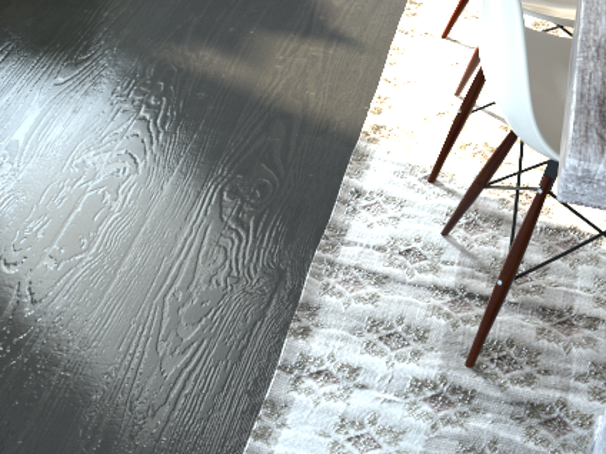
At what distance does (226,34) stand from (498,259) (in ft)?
3.43

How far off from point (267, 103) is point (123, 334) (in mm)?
871

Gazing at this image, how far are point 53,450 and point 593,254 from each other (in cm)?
115

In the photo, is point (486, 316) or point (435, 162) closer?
point (486, 316)

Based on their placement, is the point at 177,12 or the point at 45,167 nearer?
the point at 45,167

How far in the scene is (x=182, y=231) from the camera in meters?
2.51

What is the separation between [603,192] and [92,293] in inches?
47.5

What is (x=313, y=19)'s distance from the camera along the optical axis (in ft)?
10.8

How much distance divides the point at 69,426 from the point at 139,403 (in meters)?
0.13

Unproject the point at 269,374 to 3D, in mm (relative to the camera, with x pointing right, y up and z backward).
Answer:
(-59, -256, -2193)

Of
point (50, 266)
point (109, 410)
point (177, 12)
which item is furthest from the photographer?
point (177, 12)

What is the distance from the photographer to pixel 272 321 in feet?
7.57

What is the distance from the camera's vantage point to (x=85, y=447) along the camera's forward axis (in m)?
2.02

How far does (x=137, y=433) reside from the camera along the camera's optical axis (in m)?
2.06

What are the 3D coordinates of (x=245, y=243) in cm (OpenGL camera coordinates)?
(-11, -3, -249)

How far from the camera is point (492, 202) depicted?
266 centimetres

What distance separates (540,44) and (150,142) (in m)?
0.90

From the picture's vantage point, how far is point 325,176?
271 cm

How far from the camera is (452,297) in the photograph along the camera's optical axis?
239 cm

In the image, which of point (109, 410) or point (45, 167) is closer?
point (109, 410)

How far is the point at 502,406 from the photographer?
7.11 ft

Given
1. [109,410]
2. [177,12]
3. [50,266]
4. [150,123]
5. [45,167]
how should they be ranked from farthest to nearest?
1. [177,12]
2. [150,123]
3. [45,167]
4. [50,266]
5. [109,410]

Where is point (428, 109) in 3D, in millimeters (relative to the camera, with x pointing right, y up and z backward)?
(288, 273, -2958)
